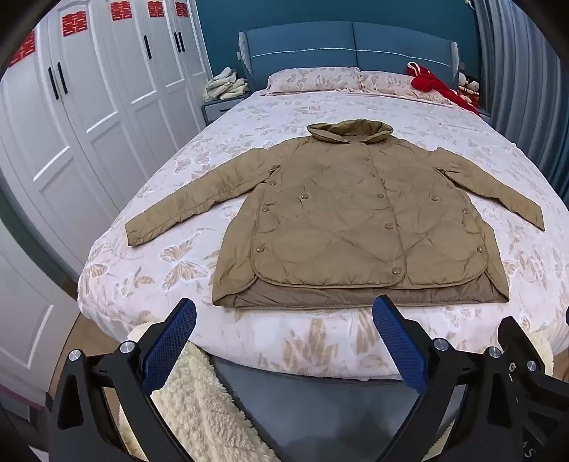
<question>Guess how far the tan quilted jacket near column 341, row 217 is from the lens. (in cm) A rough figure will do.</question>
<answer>38 centimetres.</answer>
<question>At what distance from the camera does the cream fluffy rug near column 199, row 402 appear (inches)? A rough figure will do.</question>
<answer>10 inches.</answer>
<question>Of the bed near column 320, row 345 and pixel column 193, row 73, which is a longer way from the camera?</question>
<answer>Pixel column 193, row 73.</answer>
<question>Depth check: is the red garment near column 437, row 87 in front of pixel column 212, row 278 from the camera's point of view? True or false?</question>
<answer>False.</answer>
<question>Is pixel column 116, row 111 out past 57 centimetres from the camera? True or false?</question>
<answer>True.</answer>
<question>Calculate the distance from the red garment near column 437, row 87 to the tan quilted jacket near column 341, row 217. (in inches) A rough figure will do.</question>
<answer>62 inches.</answer>
